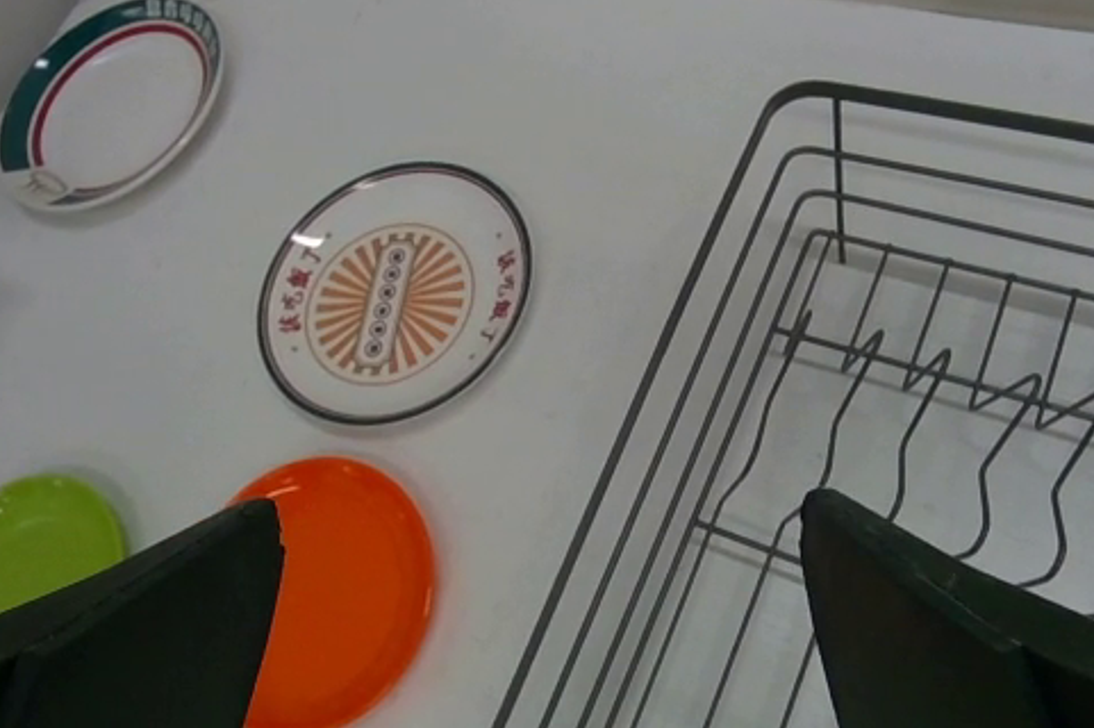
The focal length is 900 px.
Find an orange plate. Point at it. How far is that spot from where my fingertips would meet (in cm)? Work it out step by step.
Where the fingertips would meet: pixel (539, 514), depth ≈ 14.9 cm
Orange plate: pixel (351, 617), depth ≈ 47.7 cm
Ahead = object depth − fingertip depth = 47.7 − 14.9 = 32.8 cm
Right of the fingertips ≈ -11.1 cm
Down from the fingertips ≈ 9.8 cm
Total distance = √(ahead² + right² + down²) = √(32.8² + (-11.1)² + 9.8²) = 36.0 cm
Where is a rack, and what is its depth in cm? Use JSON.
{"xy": [999, 324], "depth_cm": 45.1}
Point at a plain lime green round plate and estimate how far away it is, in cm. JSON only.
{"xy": [44, 533], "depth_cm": 55.4}
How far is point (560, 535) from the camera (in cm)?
47.1
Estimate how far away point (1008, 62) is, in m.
0.510
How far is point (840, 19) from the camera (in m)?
0.553
